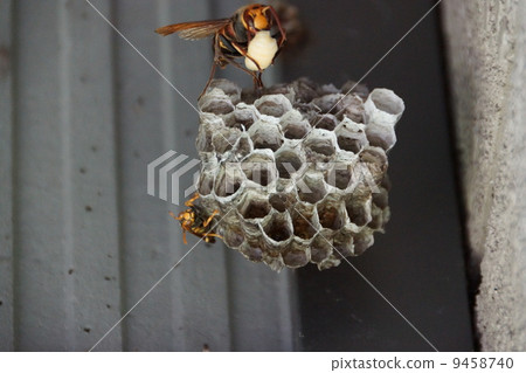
(1) How far off is the yellow and brown hornet seen at (x=239, y=39) from the white pulp in hornet's jaws seen at (x=261, y=50) in meters? Digits only.
Solution: 0.006
